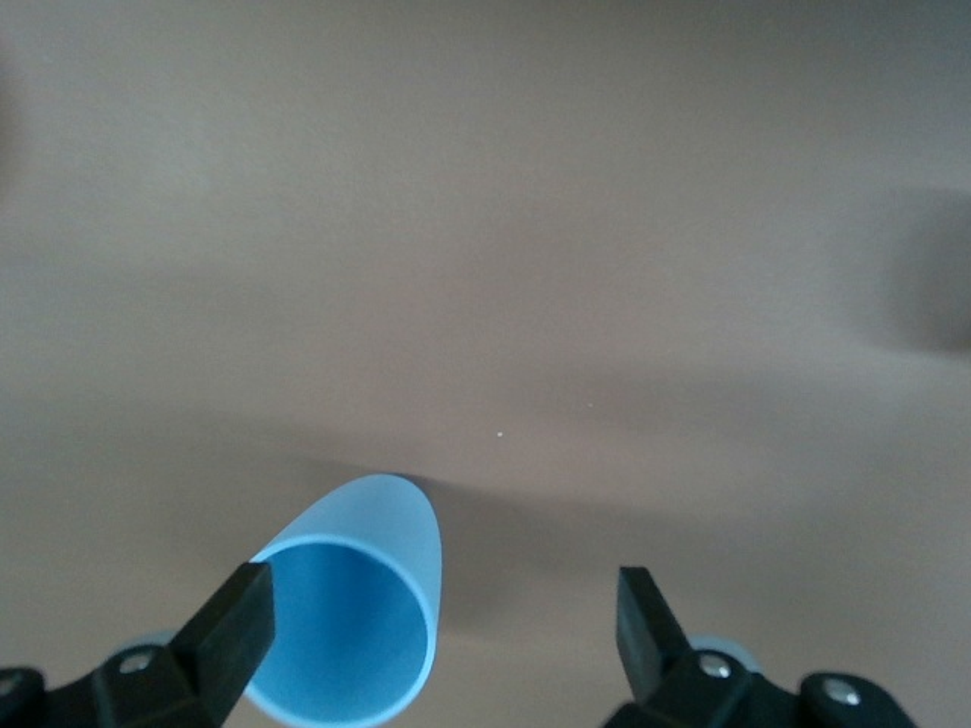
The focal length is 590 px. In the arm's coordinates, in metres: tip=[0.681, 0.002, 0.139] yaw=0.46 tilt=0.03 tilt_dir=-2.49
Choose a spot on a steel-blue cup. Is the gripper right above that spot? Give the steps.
Steel-blue cup: at (352, 605)
Where the gripper would land: (474, 447)
Error right in the image: about -0.058 m
Error up in the image: about -0.070 m
Image right, in the arm's axes = (cos(yaw), sin(yaw)) = (cos(0.46), sin(0.46)) = (0.896, 0.444)
Image up, in the arm's axes = (-sin(yaw), cos(yaw)) = (-0.444, 0.896)
Move = error right * image right + error up * image up = -0.058 * (0.896, 0.444) + (-0.070) * (-0.444, 0.896) = (-0.021, -0.088) m
Target = tip + move = (0.681, 0.002) + (-0.021, -0.088) = (0.660, -0.086) m
Length of the move = sqrt((-0.021)^2 + (-0.088)^2) = 0.090 m
Lined up (within 0.02 m)? 0.090 >= 0.02, so no
